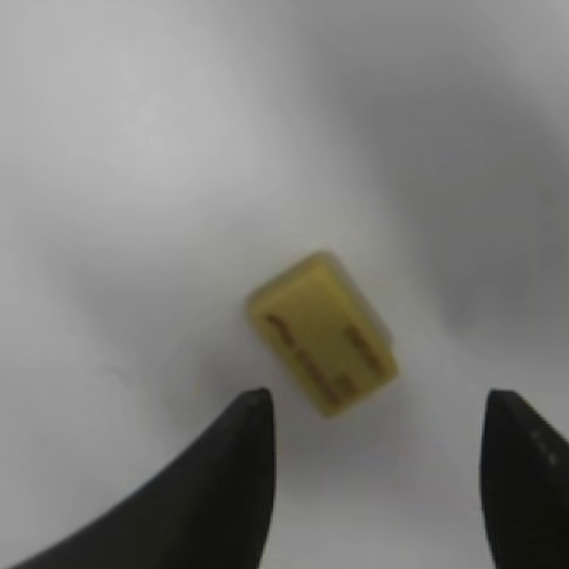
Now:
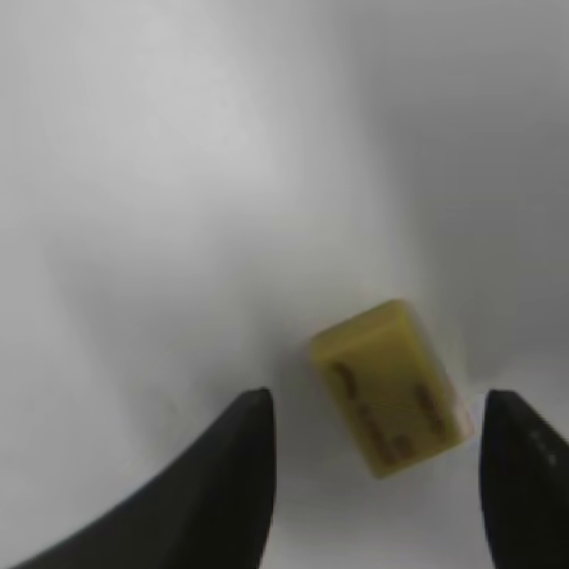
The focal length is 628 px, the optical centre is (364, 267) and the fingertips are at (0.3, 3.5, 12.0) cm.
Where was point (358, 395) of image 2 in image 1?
[294, 342]
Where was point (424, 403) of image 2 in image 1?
[357, 342]
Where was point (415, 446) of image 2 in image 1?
[356, 384]
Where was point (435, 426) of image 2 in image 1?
[370, 362]
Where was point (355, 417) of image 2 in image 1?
[295, 362]
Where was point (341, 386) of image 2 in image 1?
[277, 335]
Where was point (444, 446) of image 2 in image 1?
[380, 381]
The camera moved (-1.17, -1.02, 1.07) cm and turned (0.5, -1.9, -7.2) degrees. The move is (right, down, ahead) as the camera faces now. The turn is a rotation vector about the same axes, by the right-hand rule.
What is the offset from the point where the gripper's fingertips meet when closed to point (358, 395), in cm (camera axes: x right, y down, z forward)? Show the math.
In image 1: (294, 342)
Lens distortion: small
Without the rotation = (294, 342) rotated by (-0.5, 1.9, 7.2) degrees = (306, 339)
Parallax in y = 339 - 395 = -56 px
Pixels from centre = 339 - 267 = 72 px
Depth = (focal length * move down - pixels from centre * move ahead) / parallax = (628 * (-1.02) - 72 * 1.07) / (-56) = (-640.56 - 77.04) / (-56) = -717.6 / (-56) = 12.8 cm
Right of the camera = (x - centre x) * depth / focal length = (358 - 364) * 12.8 / 628 = -0.1 cm
Down from the camera = (y - centre y) * depth / focal length = (395 - 267) * 12.8 / 628 = 2.6 cm
From the fingertips = (right, down, depth) - fingertips = (-0.1, 2.6, 12.8) - (0.3, 3.5, 12.0) = (-0.4, -0.9, 0.8) cm
If I closed now, would that point be between the fingertips? maybe
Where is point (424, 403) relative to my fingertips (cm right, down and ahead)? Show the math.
In image 1: (357, 342)
Lens distortion: small
Without the rotation = (357, 342) rotated by (-0.5, 1.9, 7.2) degrees = (368, 347)
Parallax in x = 368 - 424 = -56 px
Pixels from centre = 368 - 364 = 4 px
Depth = (focal length * move right - pixels from centre * move ahead) / parallax = (628 * (-1.17) - 4 * 1.07) / (-56) = (-734.76 - 4.28) / (-56) = -739.04 / (-56) = 13.2 cm
Right of the camera = (x - centre x) * depth / focal length = (424 - 364) * 13.2 / 628 = 1.3 cm
Down from the camera = (y - centre y) * depth / focal length = (403 - 267) * 13.2 / 628 = 2.9 cm
From the fingertips = (right, down, depth) - fingertips = (1.3, 2.9, 13.2) - (0.3, 3.5, 12.0) = (1.0, -0.6, 1.2) cm
If I closed now, would that point be between the fingertips? maybe
